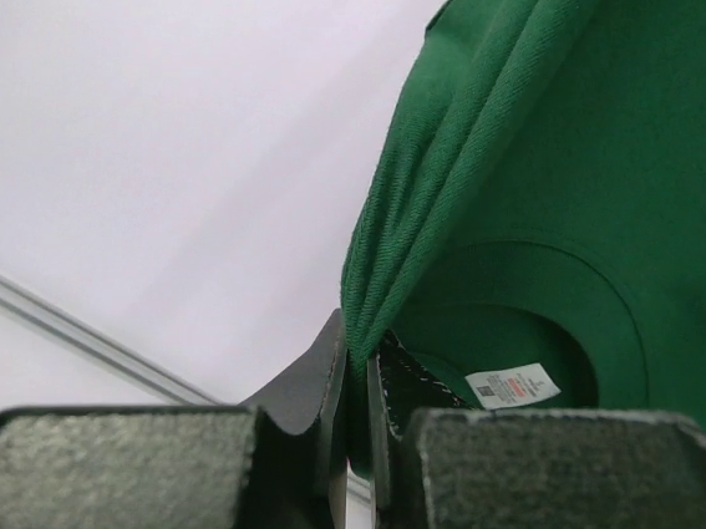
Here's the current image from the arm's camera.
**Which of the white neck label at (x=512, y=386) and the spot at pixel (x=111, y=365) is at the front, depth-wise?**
Comparing the white neck label at (x=512, y=386) and the spot at pixel (x=111, y=365), the smaller distance from the camera belongs to the white neck label at (x=512, y=386).

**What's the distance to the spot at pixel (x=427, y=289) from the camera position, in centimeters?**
The spot at pixel (x=427, y=289) sits 19.1 cm from the camera.

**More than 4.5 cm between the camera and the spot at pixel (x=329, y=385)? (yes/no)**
Yes

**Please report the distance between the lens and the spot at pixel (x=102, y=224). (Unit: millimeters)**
The spot at pixel (x=102, y=224) appears at a camera distance of 608 mm.

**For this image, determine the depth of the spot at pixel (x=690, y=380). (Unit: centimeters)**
The spot at pixel (x=690, y=380) lies at roughly 21.3 cm from the camera.

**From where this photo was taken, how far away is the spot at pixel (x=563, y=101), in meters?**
From where the picture was taken, the spot at pixel (x=563, y=101) is about 0.174 m away.

